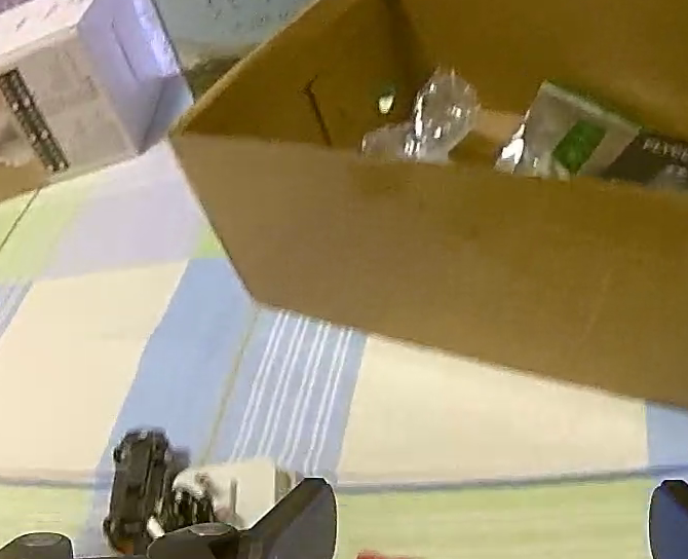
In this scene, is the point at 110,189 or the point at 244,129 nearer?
the point at 244,129

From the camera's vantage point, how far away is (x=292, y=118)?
0.449 m

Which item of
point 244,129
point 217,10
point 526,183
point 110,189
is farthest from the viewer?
point 110,189

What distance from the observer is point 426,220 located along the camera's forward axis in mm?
315

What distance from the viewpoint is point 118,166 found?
0.642 m

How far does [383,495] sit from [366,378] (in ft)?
0.234

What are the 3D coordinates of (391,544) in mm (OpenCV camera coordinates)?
(18, 115, 322)

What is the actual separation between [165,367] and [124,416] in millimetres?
39

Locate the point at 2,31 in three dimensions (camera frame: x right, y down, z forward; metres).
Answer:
(-0.317, -0.221, 0.623)

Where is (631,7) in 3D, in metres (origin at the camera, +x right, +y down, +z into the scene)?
(0.162, -0.162, 0.409)

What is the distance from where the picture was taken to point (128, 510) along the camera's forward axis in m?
0.362

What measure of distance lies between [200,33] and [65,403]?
28.2 centimetres

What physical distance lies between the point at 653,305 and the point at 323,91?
0.852 feet

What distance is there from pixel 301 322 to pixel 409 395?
0.090 m

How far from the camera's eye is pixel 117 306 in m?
0.505

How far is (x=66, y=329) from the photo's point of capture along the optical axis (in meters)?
0.505

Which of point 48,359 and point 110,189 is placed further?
point 110,189

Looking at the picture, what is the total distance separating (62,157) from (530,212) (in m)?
0.485

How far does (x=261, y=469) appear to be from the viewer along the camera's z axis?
13.51 inches

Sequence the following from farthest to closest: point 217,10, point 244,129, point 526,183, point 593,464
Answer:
1. point 217,10
2. point 244,129
3. point 593,464
4. point 526,183

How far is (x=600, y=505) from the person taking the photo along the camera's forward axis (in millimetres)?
303

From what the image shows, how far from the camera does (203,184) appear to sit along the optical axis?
391mm

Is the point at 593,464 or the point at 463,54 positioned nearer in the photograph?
the point at 593,464
